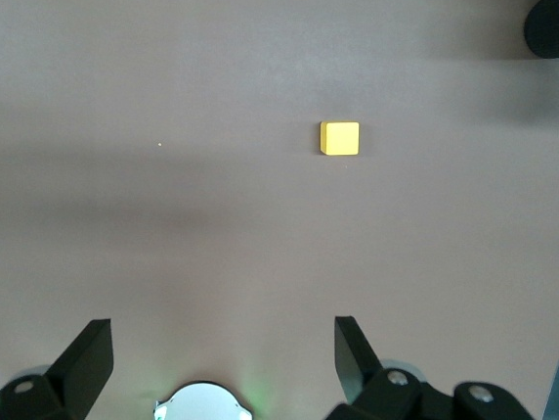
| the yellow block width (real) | 0.06 m |
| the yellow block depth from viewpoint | 0.58 m |
